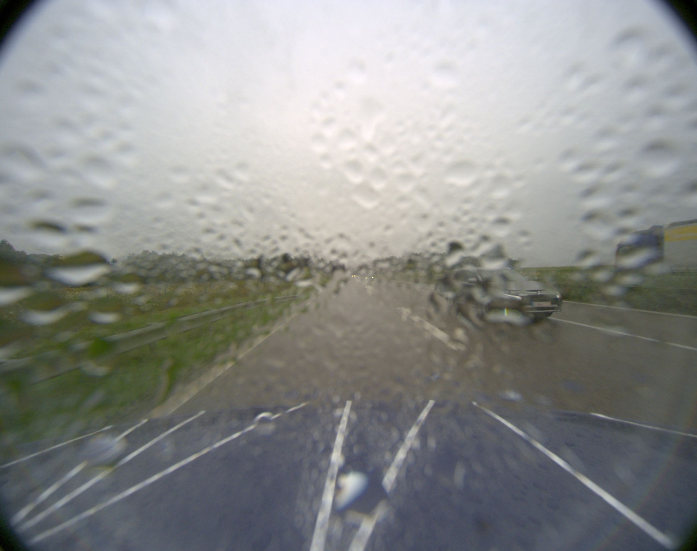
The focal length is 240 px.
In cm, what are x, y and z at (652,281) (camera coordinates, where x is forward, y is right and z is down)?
(941, 1162, 14)

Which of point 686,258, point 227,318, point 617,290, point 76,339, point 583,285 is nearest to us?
point 227,318

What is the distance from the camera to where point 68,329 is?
27.8 feet

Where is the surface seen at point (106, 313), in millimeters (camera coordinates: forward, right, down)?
(10189, -10129, 1478)

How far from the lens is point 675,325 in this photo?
660cm

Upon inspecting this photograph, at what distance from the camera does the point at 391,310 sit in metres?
10.5

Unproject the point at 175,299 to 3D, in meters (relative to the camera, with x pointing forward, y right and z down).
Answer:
(14.43, -10.26, 1.26)

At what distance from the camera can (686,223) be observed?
45.1 feet

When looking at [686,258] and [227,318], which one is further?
[686,258]

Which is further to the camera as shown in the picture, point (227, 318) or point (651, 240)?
point (651, 240)

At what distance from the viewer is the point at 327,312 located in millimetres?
10855

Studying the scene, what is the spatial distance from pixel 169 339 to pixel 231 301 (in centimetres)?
1508

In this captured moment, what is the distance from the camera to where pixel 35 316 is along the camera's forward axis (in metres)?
8.16

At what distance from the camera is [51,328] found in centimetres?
849

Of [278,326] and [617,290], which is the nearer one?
[278,326]

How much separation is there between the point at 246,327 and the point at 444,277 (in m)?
8.30

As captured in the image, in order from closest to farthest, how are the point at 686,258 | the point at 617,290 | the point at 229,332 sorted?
the point at 229,332
the point at 617,290
the point at 686,258

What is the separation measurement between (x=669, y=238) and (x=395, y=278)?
4358cm

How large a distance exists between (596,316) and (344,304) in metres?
9.97

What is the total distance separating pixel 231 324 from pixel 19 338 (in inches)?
225

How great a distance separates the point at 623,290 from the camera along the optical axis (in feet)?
30.7

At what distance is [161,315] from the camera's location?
11.9 meters

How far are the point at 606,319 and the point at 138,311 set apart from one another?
723 inches
